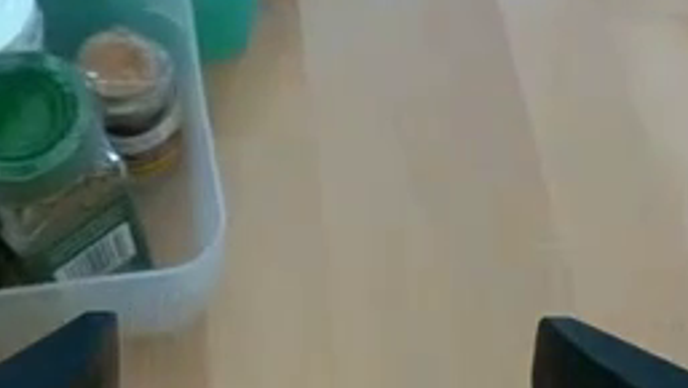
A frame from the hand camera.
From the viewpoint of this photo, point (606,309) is 34.0 cm away.
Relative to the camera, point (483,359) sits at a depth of 32.5 cm.
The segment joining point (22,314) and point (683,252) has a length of 25.1 cm.
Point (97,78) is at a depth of 30.2 cm.
